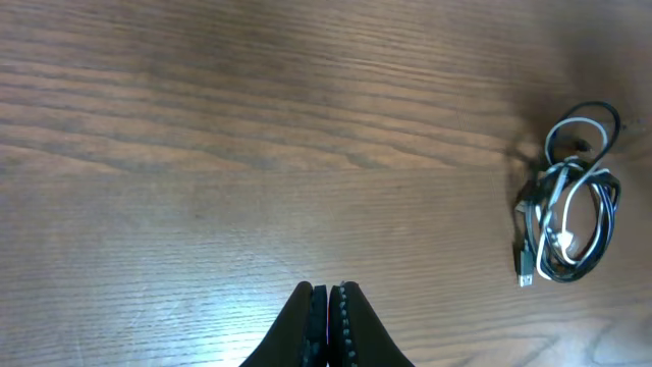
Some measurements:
1. Could you check if the point at 474,215 is closer to the camera than 60 cm? (Y/N)
Y
2. Estimate the distance from the camera to the point at 501,41. Measure in centimetres.
33.0 cm
3. What's the distance to the point at 381,48 from the camera position, in centimetres?
28.8 cm
4. What distance is the point at 231,100 from the camera at, in centimetres?
24.9 cm
5. Guess how far the point at 221,336 is from the lens. Measure in centimetres.
24.4 cm
6. Estimate the distance from the camera to the point at 265,151. Measure in centimetres.
25.6 cm
7. How far away does the point at 107,41 sit from the point where this was shot, in centimetres?
22.3 cm
8. For the log: distance between the point at 381,48 and the point at 221,336, in centimetres?
26.7 cm
